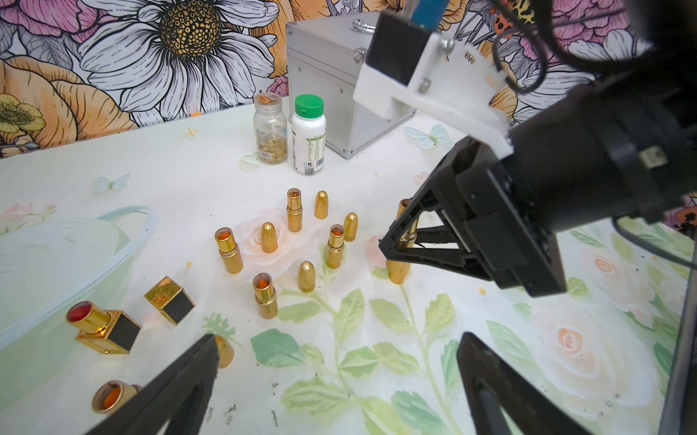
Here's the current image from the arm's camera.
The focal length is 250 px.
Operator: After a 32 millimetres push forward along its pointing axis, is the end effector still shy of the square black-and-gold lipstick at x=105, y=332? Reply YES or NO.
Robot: YES
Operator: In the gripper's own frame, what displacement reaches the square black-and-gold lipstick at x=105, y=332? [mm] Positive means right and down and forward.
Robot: (-190, 84, 72)
